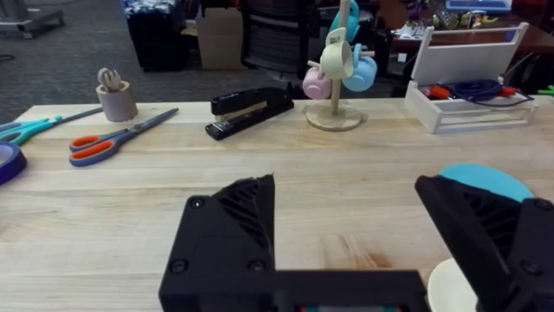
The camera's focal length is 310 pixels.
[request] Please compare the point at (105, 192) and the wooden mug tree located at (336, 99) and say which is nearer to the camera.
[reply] the point at (105, 192)
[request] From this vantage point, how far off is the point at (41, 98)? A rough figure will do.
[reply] 269 centimeters
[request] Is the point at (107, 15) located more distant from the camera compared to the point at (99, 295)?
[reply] yes
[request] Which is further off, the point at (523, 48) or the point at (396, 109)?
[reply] the point at (523, 48)
